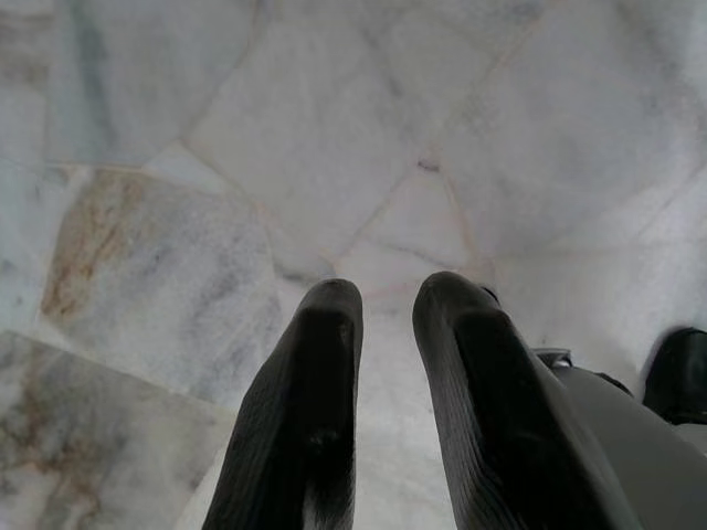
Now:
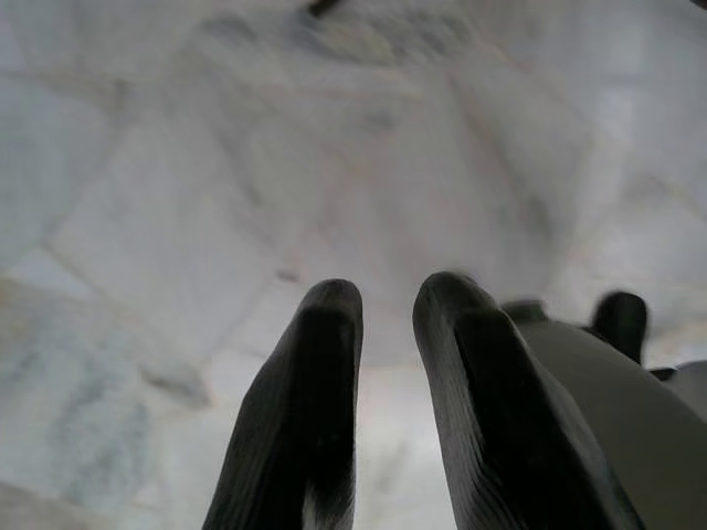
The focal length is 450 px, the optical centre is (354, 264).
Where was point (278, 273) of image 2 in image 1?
[419, 164]
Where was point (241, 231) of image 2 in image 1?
[382, 123]
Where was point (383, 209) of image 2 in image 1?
[528, 98]
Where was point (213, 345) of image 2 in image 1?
[352, 235]
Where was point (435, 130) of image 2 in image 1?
[582, 20]
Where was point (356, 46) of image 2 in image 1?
out of view
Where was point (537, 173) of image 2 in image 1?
[688, 60]
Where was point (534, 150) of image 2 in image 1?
[685, 37]
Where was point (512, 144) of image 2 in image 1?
[661, 31]
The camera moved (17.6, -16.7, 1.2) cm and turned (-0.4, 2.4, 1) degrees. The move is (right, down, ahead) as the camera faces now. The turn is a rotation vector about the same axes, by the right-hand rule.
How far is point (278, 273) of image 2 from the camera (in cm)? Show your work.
Same point in image 1: (419, 164)
Lens distortion: small
Corrected for the turn = (419, 164) rotated by (0.4, -2.4, -1) degrees = (398, 160)
Disparity in x = 398 − 278 = 120 px
Pixels from centre = 398 − 354 = 44 px
Depth = (focal length × move right − pixels from centre × move ahead) ÷ disparity = (450 × 17.6 − 44 × 1.2) ÷ 120 = (7920 − 52.8) ÷ 120 = 7867.2 ÷ 120 = 65.6 cm
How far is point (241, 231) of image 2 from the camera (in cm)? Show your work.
Same point in image 1: (382, 123)
Lens distortion: small
Corrected for the turn = (382, 123) rotated by (0.4, -2.4, -1) degrees = (361, 119)
Disparity in x = 361 − 241 = 120 px
Pixels from centre = 361 − 354 = 7 px
Depth = (focal length × move right − pixels from centre × move ahead) ÷ disparity = (450 × 17.6 − 7 × 1.2) ÷ 120 = (7920 − 8.4) ÷ 120 = 7911.6 ÷ 120 = 65.9 cm
